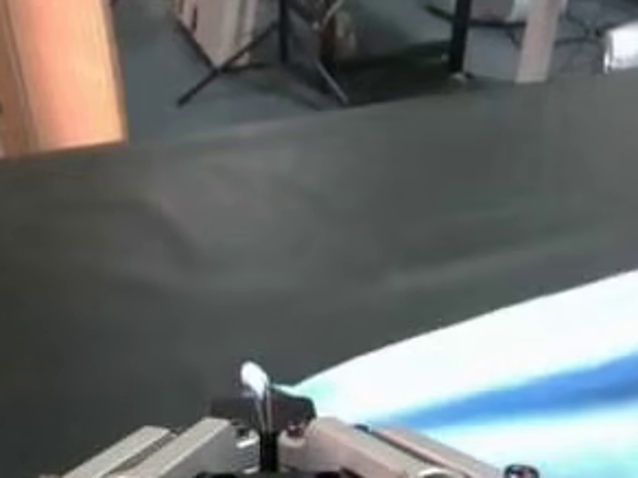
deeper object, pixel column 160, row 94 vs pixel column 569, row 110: Pixel column 160, row 94.
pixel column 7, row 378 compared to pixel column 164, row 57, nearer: Pixel column 7, row 378.
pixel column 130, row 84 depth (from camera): 253 cm.
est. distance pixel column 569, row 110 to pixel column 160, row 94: 210 cm.
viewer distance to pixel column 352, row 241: 41 cm.
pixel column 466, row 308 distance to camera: 37 cm.
